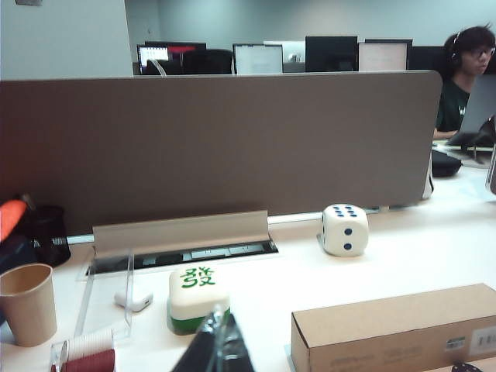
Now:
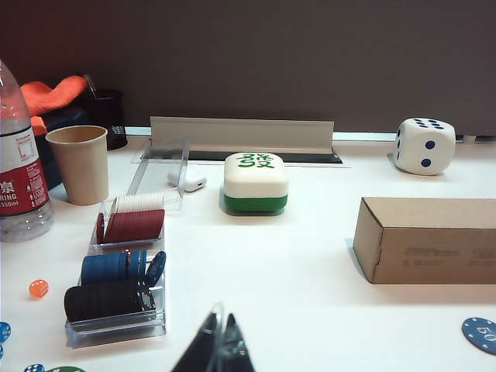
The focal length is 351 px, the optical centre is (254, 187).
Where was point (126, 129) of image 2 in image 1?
[68, 239]
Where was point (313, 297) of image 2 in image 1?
out of view
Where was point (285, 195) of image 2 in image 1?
[228, 309]
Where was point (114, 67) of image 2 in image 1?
[53, 186]
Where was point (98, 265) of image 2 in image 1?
out of view
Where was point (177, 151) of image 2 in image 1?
[121, 263]
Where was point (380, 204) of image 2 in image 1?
[307, 318]
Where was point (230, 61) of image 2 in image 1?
[167, 169]
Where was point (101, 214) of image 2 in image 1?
[53, 365]
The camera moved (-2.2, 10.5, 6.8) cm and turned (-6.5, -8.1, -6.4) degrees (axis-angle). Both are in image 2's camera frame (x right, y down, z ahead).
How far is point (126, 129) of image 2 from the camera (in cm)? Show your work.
In image 1: (68, 239)
Lens distortion: small
With the camera's turn undone = (68, 239) rotated by (6.5, 8.1, 6.4) degrees = (126, 180)
Disparity in y = 180 - 129 = 51 px
Pixels from centre = 180 - 187 = -7 px
Depth = (focal length * move down - pixels from centre * move ahead) / disparity = (351 * 10.5 - (-7) * 6.8) / 51 = (3685.5 - (-47.6)) / 51 = 3733.1 / 51 = 73.2 cm
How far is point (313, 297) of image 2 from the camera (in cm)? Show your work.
In image 1: out of view, so can't triangulate
Depth by eye: about 33.9 cm
